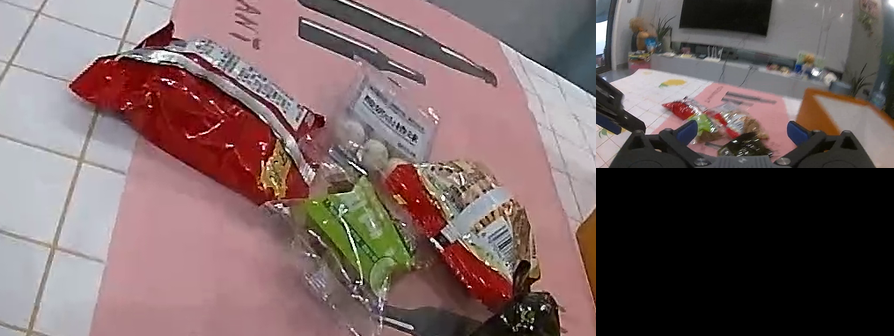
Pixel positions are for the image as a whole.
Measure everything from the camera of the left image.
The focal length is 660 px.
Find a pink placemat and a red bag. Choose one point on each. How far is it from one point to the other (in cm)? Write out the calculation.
Pink placemat: pixel (228, 199), depth: about 29.1 cm
Red bag: pixel (202, 111), depth: about 28.4 cm
Gap in the image plane: about 4.0 cm
Depth gap = 29.1 - 28.4 = 0.7 cm
Distance = sqrt(gap in the image plane^2 + depth gap^2) = sqrt(4.0^2 + 0.7^2) = 4.1 cm
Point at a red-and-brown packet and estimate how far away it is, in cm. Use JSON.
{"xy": [478, 226], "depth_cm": 28.2}
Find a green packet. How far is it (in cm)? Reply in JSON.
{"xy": [351, 237], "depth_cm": 25.4}
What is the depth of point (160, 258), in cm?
25.8
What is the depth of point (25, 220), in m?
0.24
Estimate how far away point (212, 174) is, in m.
0.29
